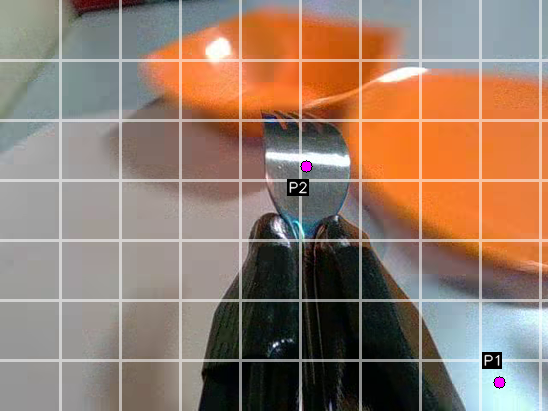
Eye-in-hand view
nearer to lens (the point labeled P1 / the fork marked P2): The fork marked P2.
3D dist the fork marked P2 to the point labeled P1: 12 cm.
